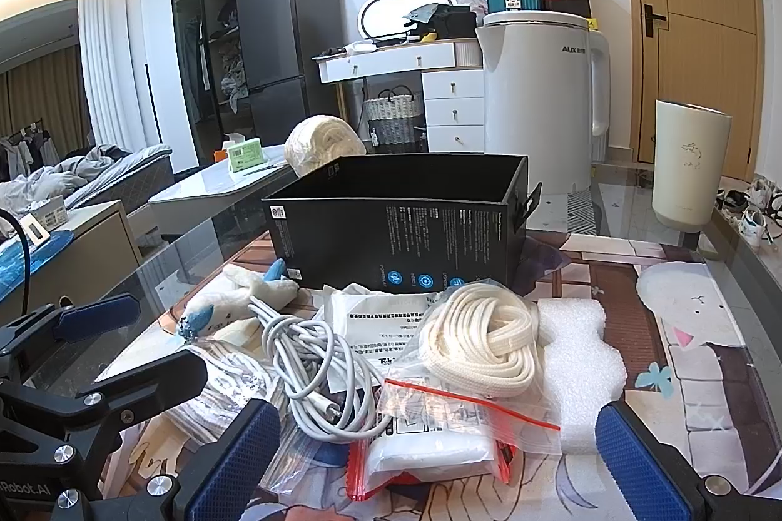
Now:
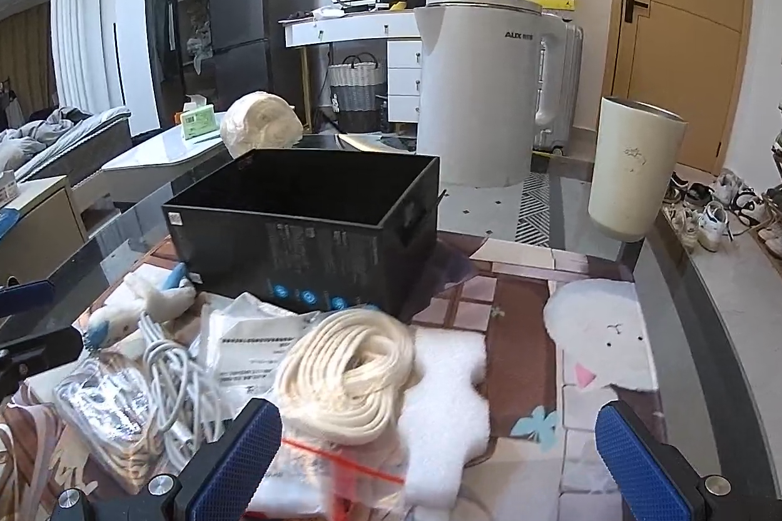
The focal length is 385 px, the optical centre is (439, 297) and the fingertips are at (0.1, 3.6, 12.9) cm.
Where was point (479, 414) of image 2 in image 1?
[615, 362]
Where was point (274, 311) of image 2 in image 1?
[391, 295]
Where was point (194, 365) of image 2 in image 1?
[333, 332]
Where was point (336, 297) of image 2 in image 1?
[455, 278]
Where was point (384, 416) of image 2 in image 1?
[531, 368]
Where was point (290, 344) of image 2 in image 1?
[419, 318]
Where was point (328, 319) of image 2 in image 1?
[457, 292]
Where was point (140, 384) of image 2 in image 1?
[251, 366]
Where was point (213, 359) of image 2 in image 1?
[341, 333]
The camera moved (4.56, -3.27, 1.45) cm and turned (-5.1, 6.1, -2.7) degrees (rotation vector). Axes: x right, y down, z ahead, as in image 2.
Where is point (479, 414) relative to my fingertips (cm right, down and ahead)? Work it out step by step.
Match in image 1: (615, 362)
Lens distortion: too large to triangulate
Depth ≈ 16.2 cm
Right of the camera ≈ 1.8 cm
Down from the camera ≈ 5.1 cm
Offset = (right, down, depth) - fingertips = (1.8, 5.1, 16.2) - (0.1, 3.6, 12.9) = (1.7, 1.5, 3.3) cm
Between the fingers? no
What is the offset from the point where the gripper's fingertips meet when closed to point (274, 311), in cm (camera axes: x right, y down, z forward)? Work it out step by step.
Match in image 1: (391, 295)
Lens distortion: too large to triangulate
Depth ≈ 23.0 cm
Right of the camera ≈ -10.5 cm
Down from the camera ≈ 0.9 cm
Offset = (right, down, depth) - fingertips = (-10.5, 0.9, 23.0) - (0.1, 3.6, 12.9) = (-10.6, -2.7, 10.1) cm
Between the fingers? no
